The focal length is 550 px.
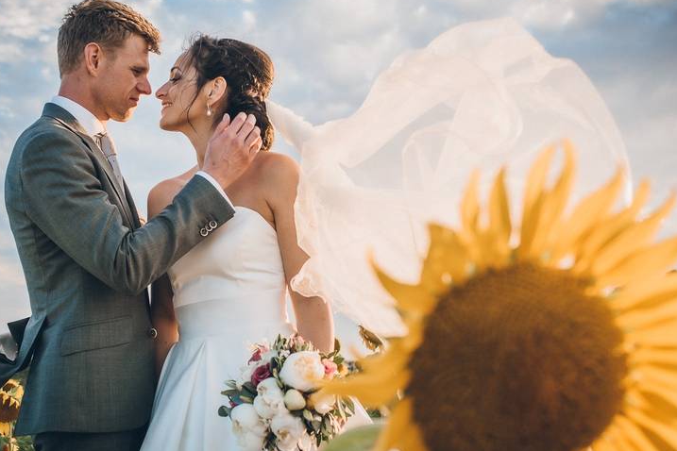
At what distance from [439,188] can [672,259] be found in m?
0.57

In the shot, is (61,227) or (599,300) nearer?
(599,300)

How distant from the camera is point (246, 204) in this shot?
315cm

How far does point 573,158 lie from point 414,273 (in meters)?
0.61

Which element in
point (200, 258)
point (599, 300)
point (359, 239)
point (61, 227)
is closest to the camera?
point (599, 300)

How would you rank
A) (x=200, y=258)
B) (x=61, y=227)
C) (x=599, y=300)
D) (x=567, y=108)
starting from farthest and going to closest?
(x=200, y=258) → (x=61, y=227) → (x=567, y=108) → (x=599, y=300)

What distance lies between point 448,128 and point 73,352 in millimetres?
2105

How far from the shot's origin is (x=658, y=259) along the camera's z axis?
0.90 meters

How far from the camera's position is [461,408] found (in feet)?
2.55

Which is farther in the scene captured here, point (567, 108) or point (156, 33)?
point (156, 33)

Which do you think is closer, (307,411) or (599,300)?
(599,300)

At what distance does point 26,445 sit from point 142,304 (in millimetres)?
4364

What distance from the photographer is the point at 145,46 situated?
3.75 metres

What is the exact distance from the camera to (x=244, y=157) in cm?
291

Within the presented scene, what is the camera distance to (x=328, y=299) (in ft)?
5.42

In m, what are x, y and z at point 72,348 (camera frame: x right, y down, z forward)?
(-1.28, 0.59, 2.56)

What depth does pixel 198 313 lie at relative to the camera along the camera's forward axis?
3.01 m

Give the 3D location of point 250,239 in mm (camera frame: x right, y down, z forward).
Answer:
(-489, 77, 3014)

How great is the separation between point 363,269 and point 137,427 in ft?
6.13

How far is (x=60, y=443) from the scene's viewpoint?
2.52m

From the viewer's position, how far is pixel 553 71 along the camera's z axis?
53.6 inches

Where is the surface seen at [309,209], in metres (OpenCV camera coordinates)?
(-0.10, -0.05, 1.76)

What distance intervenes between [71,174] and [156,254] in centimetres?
61
